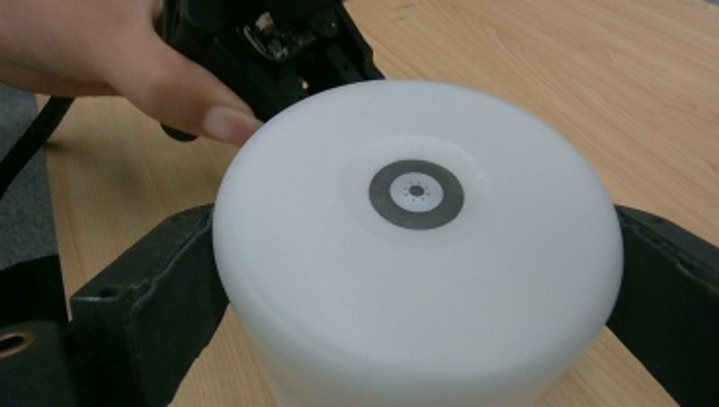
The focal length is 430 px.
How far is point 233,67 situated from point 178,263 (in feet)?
0.30

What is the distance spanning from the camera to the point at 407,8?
40.6 centimetres

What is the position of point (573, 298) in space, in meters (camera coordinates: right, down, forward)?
(0.032, 0.014, 0.063)

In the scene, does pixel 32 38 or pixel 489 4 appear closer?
pixel 32 38

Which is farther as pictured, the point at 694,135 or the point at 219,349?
the point at 694,135

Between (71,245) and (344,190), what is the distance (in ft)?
0.70

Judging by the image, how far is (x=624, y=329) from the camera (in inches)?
3.16

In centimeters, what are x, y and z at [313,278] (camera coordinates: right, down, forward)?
(-0.7, 1.1, 6.4)

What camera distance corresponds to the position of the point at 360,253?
0.219 ft

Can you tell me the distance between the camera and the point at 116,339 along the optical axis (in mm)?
60

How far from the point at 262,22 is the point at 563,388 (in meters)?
0.19

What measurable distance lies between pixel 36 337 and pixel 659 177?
0.30 metres

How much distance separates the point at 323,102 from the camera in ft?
0.29

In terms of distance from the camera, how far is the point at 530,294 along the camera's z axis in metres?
0.06

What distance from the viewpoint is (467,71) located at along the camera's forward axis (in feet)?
1.10

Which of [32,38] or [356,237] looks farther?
[32,38]

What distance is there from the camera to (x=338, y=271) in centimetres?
6.5

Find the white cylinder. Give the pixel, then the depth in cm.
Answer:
(419, 255), 6.6 cm
